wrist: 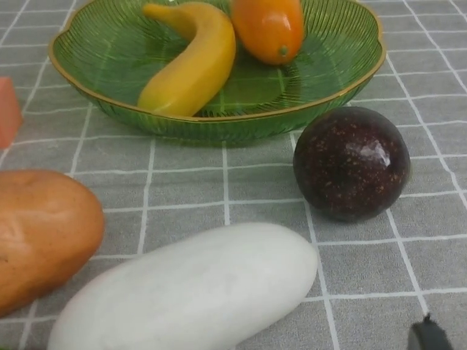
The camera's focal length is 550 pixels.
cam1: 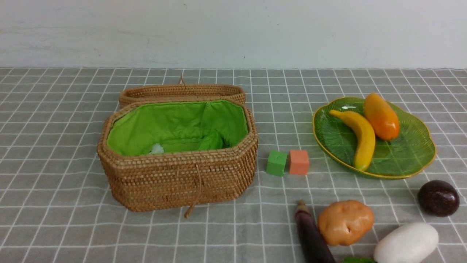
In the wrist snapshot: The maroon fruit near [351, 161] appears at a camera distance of two hundred ninety-three millimetres.
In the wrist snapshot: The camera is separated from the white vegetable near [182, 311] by two hundred twenty-three millimetres.
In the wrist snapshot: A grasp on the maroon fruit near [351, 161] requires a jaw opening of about sixty-two millimetres.
